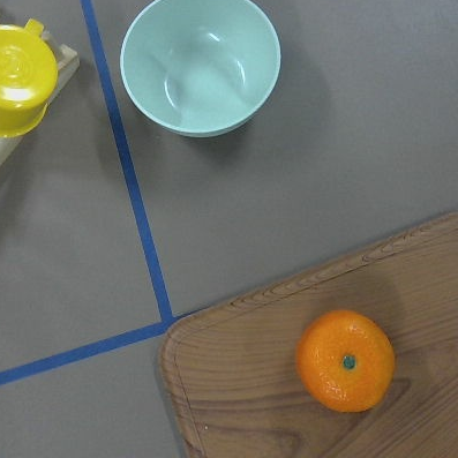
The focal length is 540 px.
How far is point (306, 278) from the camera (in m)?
0.440
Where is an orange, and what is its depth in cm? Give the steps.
Position in the image: (344, 351)
Endpoints: (300, 338), (389, 383)
Size in the image = √((389 − 300)² + (383 − 338)²) = 100 px
Physical size ≈ 6.7 cm
Distance from the camera = focal length × physical size / size in the image = 540 × 6.7 / 100 = 36.2 cm
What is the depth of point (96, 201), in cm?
47.5
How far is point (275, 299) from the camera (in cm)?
43.5
